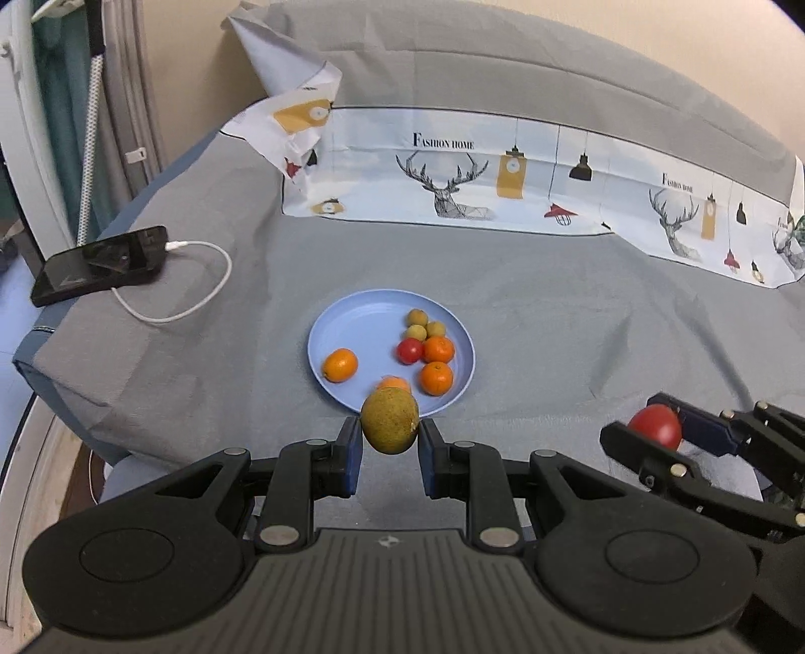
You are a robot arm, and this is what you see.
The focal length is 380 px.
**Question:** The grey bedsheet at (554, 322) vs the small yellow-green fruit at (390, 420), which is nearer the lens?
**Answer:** The small yellow-green fruit

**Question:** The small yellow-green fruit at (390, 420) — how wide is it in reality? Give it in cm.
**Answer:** 2.2 cm

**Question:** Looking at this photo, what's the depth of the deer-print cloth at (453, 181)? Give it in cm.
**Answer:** 72.9 cm

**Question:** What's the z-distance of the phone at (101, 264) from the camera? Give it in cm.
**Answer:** 27.3 cm

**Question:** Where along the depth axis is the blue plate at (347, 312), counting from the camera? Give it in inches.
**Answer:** 18.7 in

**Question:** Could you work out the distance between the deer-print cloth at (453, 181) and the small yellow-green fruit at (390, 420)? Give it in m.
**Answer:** 0.704 m

